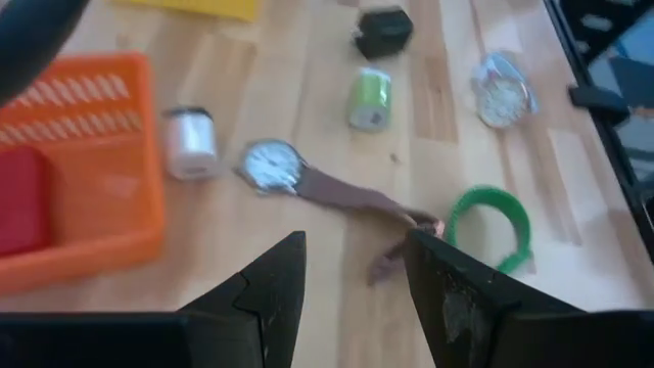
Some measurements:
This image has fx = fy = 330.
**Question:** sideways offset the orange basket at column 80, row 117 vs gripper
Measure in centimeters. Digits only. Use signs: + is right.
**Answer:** -16.0

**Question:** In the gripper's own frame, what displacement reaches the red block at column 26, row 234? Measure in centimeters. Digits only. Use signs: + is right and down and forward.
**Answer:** -16.3, 2.3, 5.0

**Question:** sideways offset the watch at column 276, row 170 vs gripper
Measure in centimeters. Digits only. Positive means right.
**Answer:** -4.6

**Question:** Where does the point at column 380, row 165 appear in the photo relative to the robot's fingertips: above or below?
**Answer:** above

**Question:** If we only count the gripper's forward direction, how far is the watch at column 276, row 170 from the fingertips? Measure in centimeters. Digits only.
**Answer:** 11.5

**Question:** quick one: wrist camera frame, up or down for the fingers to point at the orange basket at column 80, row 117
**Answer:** up

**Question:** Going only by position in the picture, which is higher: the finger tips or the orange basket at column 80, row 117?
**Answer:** the orange basket at column 80, row 117

